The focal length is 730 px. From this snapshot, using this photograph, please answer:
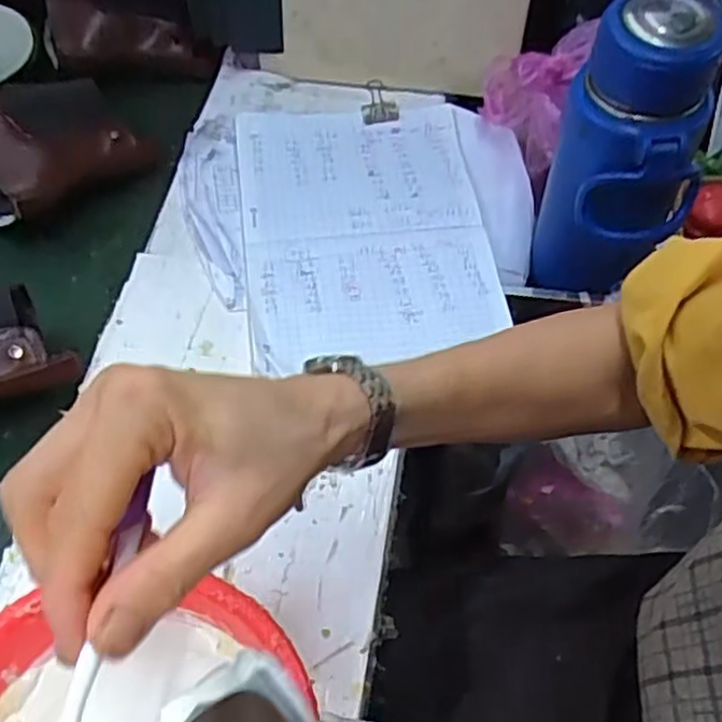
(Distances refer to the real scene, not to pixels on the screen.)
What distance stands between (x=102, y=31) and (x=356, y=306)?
1.413 ft

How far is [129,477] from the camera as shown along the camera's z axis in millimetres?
240

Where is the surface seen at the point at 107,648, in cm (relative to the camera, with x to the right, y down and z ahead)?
(-8.2, 9.3, 22.3)

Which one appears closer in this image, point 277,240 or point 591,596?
point 591,596

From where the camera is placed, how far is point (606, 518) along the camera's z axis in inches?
27.61

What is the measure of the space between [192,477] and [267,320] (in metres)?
0.333

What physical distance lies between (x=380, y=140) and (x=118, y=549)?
542 mm

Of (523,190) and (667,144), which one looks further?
(523,190)

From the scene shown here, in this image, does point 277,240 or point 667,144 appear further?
point 277,240

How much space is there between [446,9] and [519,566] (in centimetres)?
49.5

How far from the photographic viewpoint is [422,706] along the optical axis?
1.552ft

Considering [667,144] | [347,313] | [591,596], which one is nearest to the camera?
[591,596]

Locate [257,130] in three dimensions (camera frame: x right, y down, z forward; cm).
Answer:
(-9.5, -20.2, 70.9)

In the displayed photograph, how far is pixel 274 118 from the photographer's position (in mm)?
733

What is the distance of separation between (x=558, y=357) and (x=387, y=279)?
0.852 feet

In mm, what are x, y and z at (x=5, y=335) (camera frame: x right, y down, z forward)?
(-256, -14, 535)

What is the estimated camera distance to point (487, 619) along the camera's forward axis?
0.506 m

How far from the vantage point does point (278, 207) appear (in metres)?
0.661

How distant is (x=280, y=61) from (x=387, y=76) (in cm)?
10.9

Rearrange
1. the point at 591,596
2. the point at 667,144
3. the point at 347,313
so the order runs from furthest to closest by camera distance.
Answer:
the point at 347,313 > the point at 667,144 > the point at 591,596

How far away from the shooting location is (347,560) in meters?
0.469

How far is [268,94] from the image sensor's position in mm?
779

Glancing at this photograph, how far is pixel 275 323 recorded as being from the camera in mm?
577
